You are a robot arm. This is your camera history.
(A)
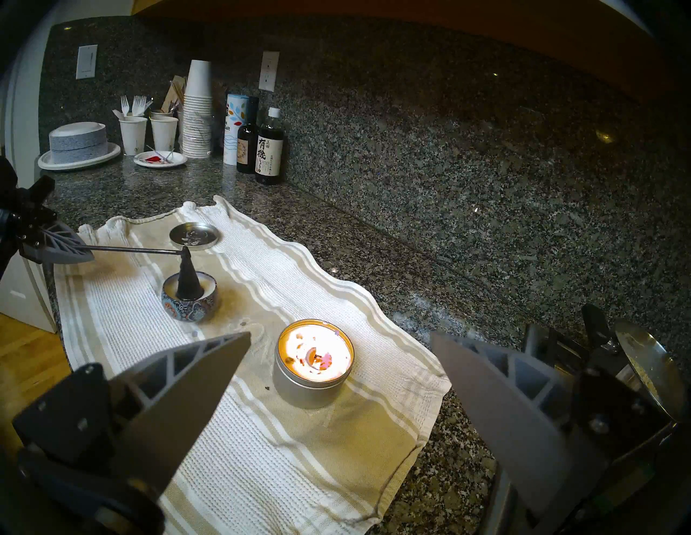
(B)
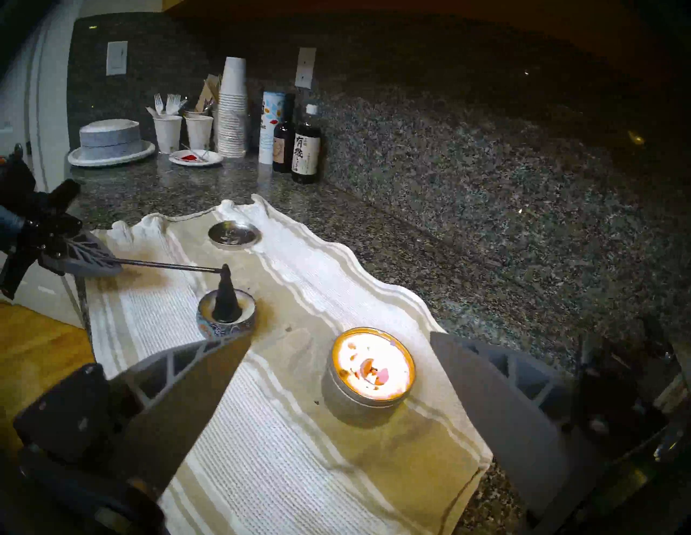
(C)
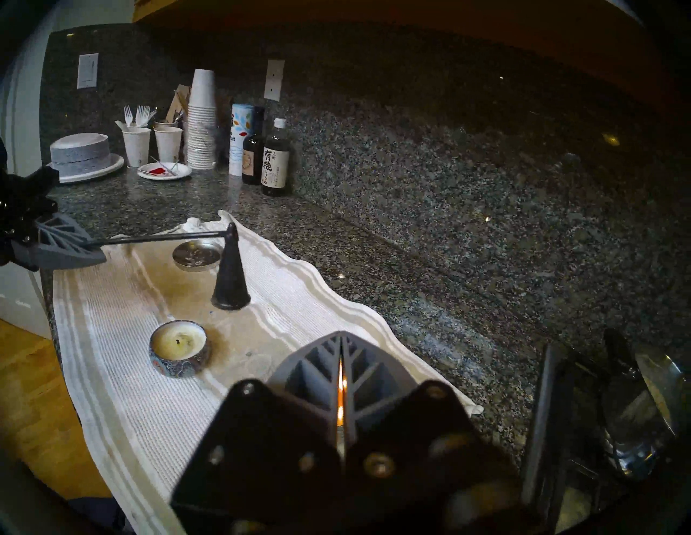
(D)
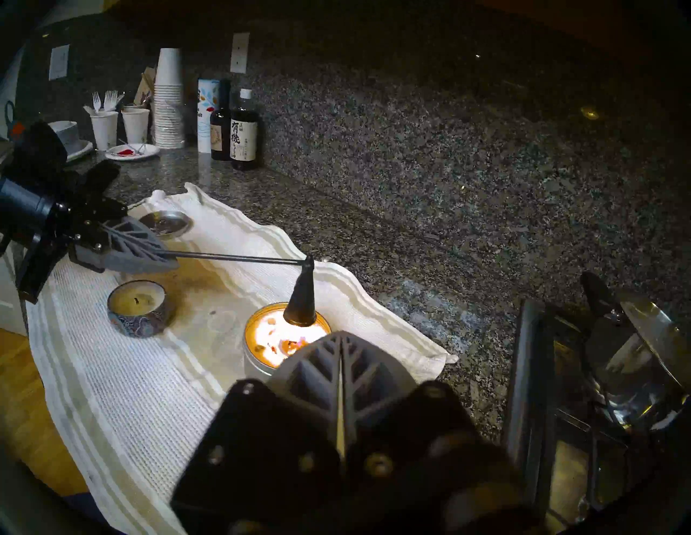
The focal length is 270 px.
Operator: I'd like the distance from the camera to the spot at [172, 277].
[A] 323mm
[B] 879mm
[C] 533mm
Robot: [A]
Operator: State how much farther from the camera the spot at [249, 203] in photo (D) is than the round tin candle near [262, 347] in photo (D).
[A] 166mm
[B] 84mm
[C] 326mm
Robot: [C]
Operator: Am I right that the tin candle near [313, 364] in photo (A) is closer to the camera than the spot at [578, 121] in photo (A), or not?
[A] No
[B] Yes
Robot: [B]
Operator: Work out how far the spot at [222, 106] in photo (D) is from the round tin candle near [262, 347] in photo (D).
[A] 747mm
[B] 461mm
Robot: [A]
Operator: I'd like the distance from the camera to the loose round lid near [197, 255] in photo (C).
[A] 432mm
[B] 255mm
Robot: [A]
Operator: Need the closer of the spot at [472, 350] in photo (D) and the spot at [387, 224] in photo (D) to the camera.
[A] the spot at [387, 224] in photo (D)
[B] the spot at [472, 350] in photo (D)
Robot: [B]
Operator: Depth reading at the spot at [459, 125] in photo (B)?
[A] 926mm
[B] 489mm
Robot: [B]
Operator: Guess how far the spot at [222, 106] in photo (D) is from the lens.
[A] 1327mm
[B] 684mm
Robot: [B]
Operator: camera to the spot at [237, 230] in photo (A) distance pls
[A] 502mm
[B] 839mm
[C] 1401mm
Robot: [A]
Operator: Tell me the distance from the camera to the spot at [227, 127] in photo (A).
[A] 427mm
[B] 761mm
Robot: [B]
